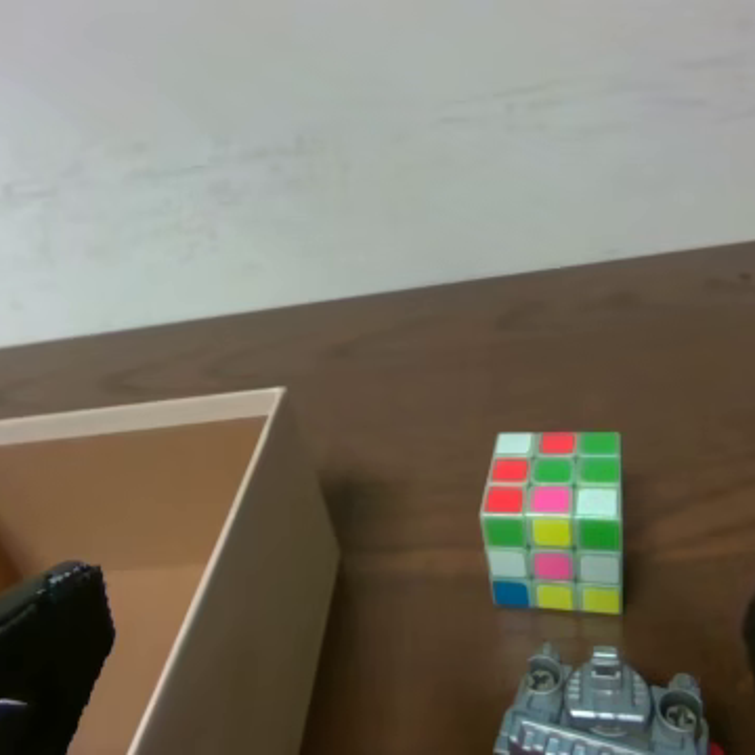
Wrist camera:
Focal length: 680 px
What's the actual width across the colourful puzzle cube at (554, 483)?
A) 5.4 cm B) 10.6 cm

A

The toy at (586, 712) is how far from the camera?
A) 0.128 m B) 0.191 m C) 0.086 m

B

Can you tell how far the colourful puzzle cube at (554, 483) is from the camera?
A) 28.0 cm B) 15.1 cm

A

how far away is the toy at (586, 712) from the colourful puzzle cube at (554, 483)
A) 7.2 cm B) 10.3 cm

B

